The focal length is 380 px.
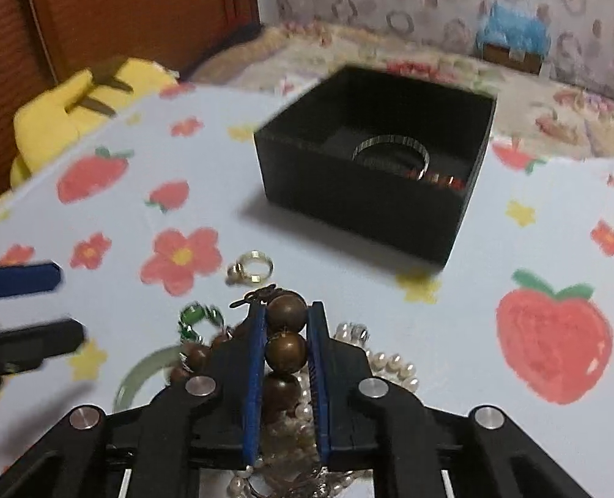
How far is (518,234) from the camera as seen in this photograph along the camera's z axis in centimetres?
22.3

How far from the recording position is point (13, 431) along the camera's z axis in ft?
0.48

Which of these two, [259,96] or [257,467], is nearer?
[257,467]

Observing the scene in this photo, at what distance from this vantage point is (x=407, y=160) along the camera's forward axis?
279 mm

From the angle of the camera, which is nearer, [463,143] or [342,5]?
[463,143]

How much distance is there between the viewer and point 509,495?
4.8 cm

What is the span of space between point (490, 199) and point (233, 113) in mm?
254

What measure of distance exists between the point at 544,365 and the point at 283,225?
180 millimetres

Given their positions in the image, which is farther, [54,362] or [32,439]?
[54,362]

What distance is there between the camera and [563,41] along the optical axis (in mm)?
1371

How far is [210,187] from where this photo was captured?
276 mm

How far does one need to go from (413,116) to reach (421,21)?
188.6 cm

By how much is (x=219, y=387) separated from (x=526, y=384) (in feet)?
0.51

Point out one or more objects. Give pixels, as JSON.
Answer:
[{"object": "brown wooden bead bracelet", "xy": [287, 349]}, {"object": "silver bangle", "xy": [389, 155]}]

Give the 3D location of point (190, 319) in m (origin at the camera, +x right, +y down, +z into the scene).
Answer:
(-0.064, 0.040, 0.198)

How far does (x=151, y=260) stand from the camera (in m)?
0.23

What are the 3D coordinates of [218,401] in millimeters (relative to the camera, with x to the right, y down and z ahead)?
(-20, 35, 79)

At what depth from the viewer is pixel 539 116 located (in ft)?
2.88
